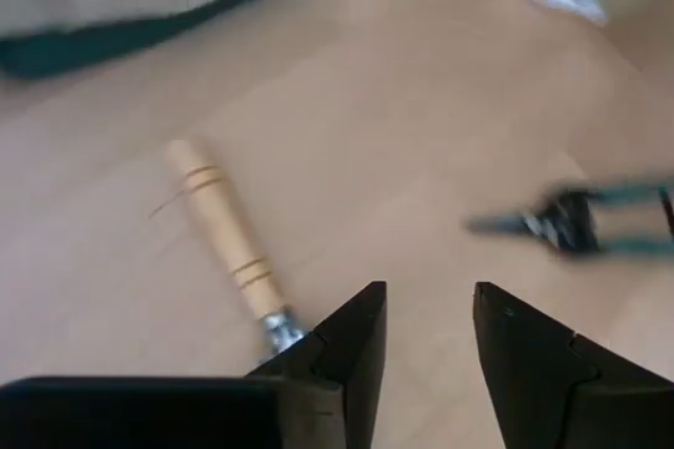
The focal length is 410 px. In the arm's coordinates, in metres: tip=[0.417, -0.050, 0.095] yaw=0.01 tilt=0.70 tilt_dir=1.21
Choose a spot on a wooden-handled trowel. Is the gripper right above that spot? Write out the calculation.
Wooden-handled trowel: pixel (226, 231)
Where the gripper would land: (354, 323)
Error right in the image ≈ -0.065 m
Error up in the image ≈ 0.043 m
Image right, in the arm's axes = (cos(yaw), sin(yaw)) = (cos(0.01), sin(0.01)) = (1.000, 0.010)
Image up, in the arm's axes = (-sin(yaw), cos(yaw)) = (-0.010, 1.000)
Move = error right * image right + error up * image up = -0.065 * (1.000, 0.010) + 0.043 * (-0.010, 1.000) = (-0.065, 0.042) m
Target = tip + move = (0.417, -0.050) + (-0.065, 0.042) = (0.352, -0.008) m
Distance to move = sqrt((-0.065)^2 + 0.042^2) = 0.077 m
Lined up (within 0.02 m)? 0.077 >= 0.02, so no
